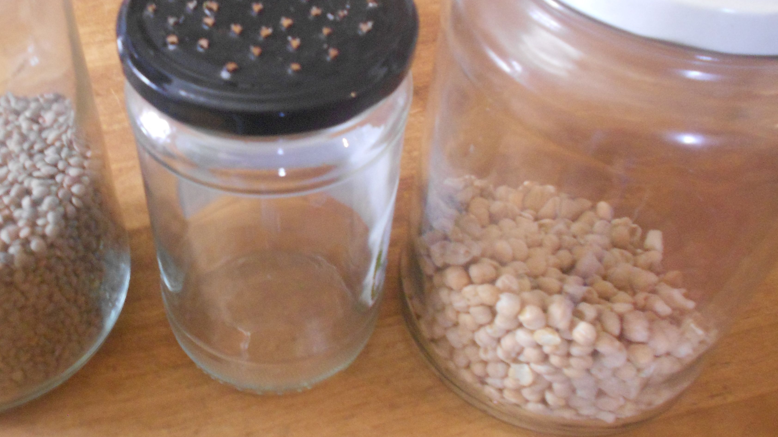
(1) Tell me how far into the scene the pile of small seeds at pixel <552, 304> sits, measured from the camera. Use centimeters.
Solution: approximately 35.4 cm
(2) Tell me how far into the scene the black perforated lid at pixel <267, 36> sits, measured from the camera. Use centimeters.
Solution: approximately 31.0 cm
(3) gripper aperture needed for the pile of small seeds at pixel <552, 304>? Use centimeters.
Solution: approximately 9.9 cm
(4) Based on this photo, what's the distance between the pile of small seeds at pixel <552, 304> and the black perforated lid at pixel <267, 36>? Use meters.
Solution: approximately 0.129 m
